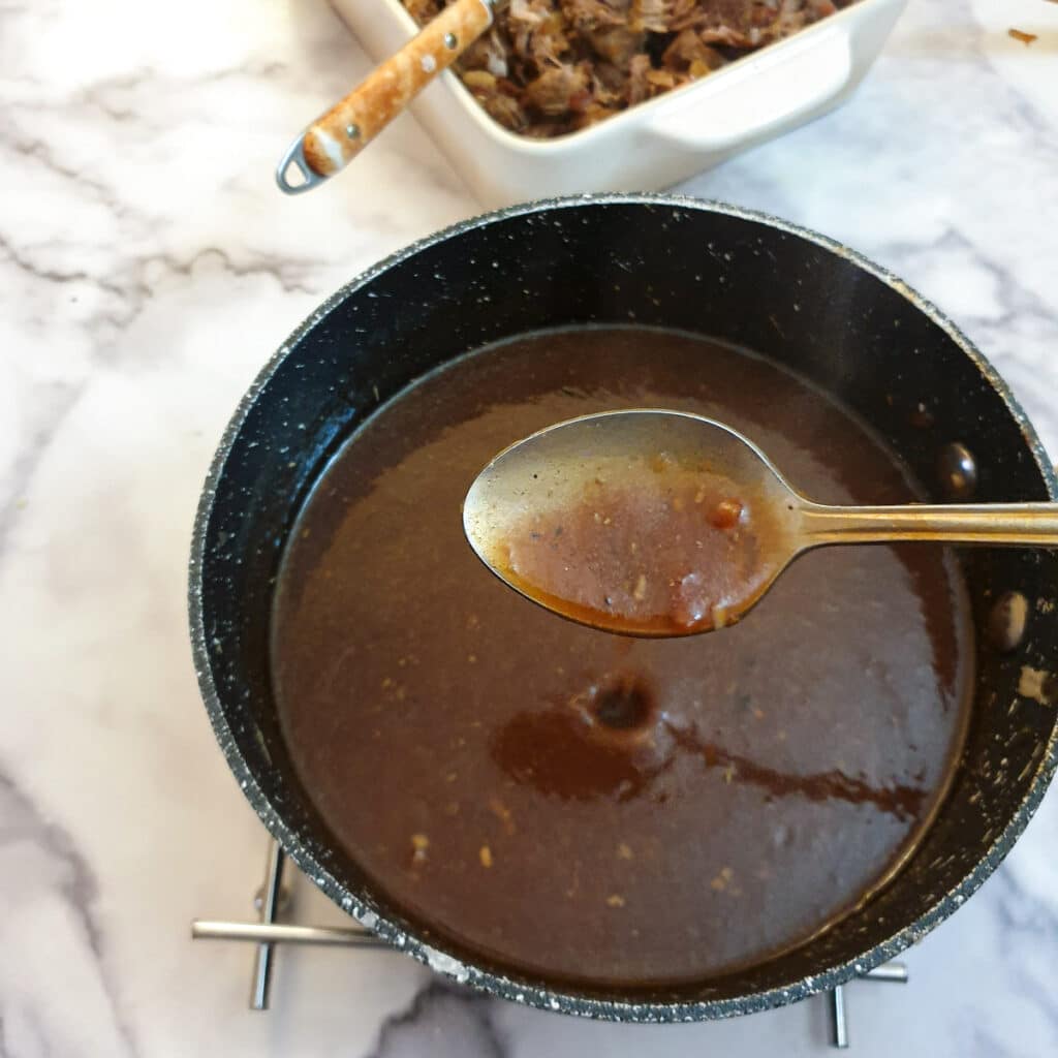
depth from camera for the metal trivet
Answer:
41.4 centimetres
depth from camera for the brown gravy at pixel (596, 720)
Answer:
41.9 centimetres
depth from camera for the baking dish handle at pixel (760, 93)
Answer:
46.5 centimetres
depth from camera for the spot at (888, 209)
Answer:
52.4 centimetres
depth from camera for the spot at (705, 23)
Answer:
49.8 centimetres
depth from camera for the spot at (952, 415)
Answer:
43.6 centimetres
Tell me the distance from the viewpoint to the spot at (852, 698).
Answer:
42.6 centimetres
